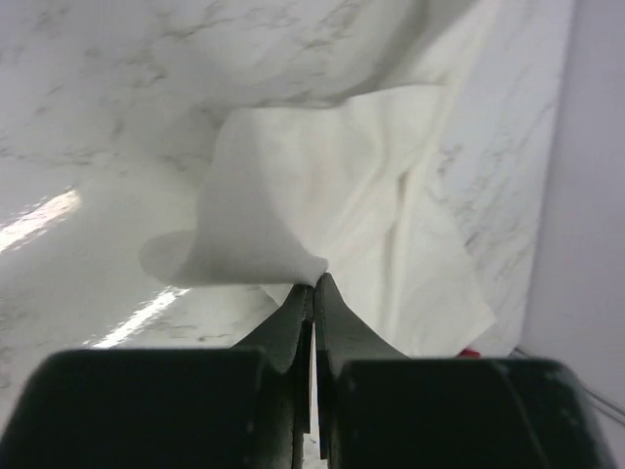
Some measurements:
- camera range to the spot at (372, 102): 28.3cm.
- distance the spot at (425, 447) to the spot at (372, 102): 28.1cm.
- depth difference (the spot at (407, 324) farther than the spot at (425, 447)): 44.7cm.
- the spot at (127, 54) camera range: 18.2cm.
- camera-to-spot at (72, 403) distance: 3.1cm.
